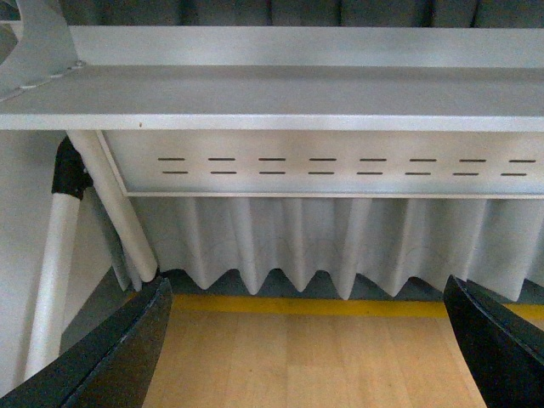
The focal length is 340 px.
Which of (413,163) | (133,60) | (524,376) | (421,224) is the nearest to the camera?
(524,376)

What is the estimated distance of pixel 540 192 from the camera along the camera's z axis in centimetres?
62.9

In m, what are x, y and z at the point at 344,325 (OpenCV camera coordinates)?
(0.172, 0.276, 0.799)

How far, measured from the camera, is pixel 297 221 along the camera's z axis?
0.683 metres

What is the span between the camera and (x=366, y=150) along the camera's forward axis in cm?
56.1

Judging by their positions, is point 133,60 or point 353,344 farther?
point 353,344

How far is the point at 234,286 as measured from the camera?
2.823 ft

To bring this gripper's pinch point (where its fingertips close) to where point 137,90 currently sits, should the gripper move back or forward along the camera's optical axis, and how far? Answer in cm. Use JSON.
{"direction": "forward", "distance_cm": 33.3}

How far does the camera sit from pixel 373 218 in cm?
73.0

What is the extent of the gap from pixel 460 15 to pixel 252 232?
518mm

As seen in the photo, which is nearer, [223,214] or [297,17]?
[297,17]

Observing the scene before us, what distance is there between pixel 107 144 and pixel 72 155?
0.054 m

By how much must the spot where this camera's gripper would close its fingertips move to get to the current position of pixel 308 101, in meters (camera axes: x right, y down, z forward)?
(0.038, -0.155, 0.322)

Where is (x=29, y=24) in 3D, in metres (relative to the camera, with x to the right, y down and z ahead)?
(-0.304, -0.232, 0.423)

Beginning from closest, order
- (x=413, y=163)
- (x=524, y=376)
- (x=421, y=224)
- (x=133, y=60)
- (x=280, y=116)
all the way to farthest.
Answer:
(x=524, y=376) < (x=280, y=116) < (x=133, y=60) < (x=413, y=163) < (x=421, y=224)

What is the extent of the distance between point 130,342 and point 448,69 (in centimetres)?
57.6

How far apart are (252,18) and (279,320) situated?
637 millimetres

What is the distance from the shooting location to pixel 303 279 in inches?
30.17

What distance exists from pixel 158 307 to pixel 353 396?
0.673 meters

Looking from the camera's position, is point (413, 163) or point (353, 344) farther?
point (353, 344)

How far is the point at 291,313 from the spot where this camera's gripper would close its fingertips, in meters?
0.771

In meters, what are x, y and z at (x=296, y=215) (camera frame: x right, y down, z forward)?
(0.049, 0.013, 0.675)

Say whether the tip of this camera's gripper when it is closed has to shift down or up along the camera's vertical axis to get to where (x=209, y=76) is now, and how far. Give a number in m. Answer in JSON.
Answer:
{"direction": "up", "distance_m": 0.212}

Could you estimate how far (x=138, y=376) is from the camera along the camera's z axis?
0.081 meters

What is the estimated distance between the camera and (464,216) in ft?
2.177

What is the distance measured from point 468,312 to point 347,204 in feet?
1.910

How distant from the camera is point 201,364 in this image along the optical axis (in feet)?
2.315
